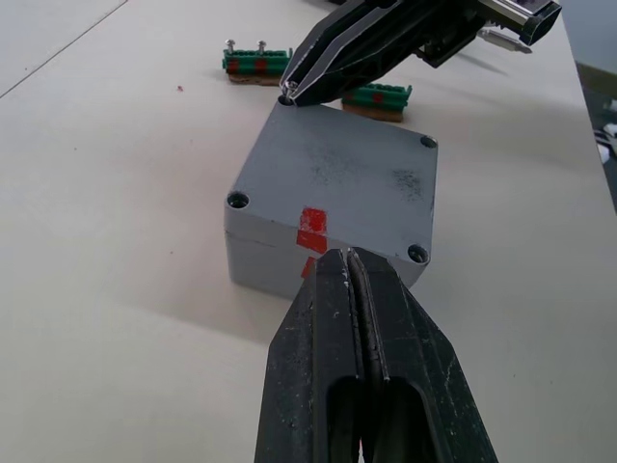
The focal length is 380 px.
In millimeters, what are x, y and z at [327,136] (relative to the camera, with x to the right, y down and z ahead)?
(8, -39, 156)

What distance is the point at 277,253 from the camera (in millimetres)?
143

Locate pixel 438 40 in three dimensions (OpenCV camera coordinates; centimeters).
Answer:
(6.0, -8.7, 17.3)

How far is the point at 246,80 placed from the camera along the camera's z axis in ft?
0.841

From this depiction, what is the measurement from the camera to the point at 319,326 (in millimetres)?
65

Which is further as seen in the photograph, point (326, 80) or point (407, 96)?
point (407, 96)

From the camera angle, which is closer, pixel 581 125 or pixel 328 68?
pixel 328 68

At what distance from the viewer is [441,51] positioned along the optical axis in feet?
0.589

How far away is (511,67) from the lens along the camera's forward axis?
1.068 ft

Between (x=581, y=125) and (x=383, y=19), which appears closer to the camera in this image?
(x=383, y=19)

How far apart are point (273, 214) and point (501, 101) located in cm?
24.8

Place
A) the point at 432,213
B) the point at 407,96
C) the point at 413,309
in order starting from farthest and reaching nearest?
the point at 407,96 > the point at 432,213 > the point at 413,309

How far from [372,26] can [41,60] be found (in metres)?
0.218

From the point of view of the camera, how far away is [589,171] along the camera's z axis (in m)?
0.260

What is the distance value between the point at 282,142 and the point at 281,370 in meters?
0.107

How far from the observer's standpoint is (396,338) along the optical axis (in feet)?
0.206

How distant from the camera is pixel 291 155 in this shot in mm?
148

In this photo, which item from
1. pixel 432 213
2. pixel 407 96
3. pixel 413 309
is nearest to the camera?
pixel 413 309

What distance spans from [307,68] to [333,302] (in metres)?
0.129

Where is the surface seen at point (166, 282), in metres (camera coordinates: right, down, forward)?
(-0.062, 0.022, 0.165)

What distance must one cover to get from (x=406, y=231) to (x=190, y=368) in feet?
0.319

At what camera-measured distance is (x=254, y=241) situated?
0.459 ft

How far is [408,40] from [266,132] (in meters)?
0.075
